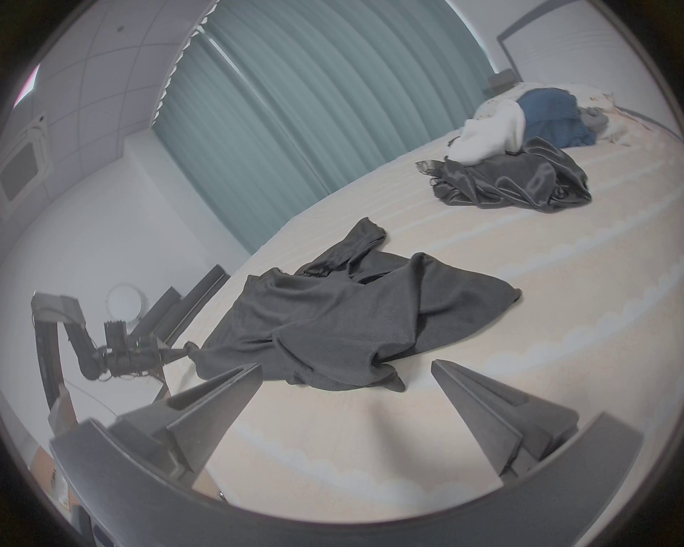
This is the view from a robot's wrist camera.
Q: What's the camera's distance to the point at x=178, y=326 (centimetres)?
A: 160.9
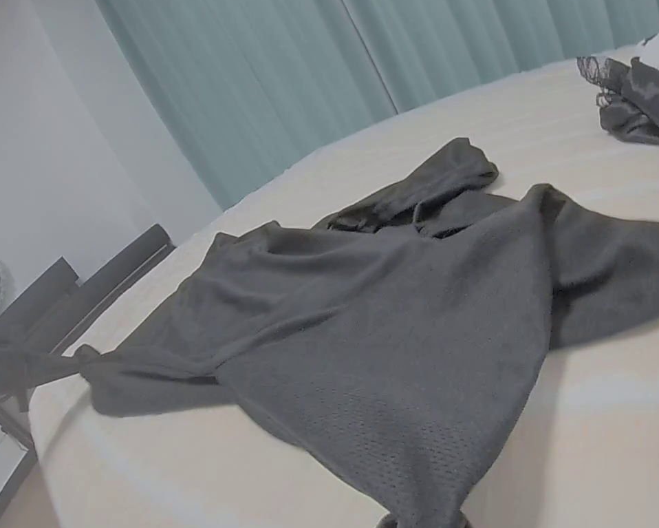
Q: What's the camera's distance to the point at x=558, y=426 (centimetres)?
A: 8.8
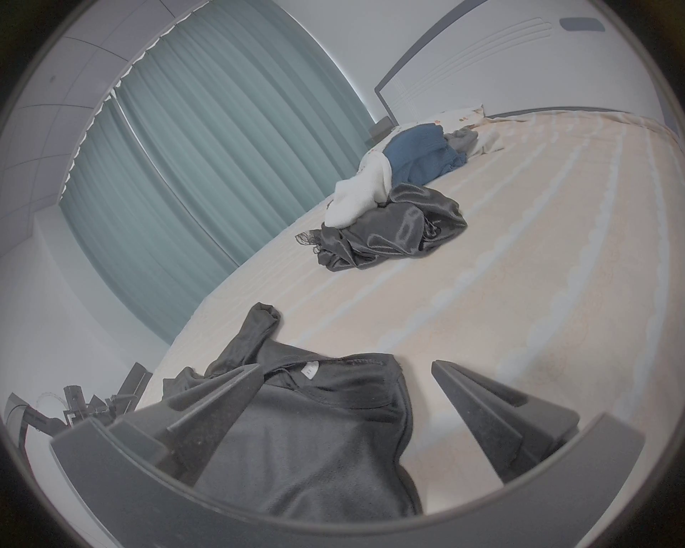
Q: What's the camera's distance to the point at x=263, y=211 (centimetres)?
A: 142.6
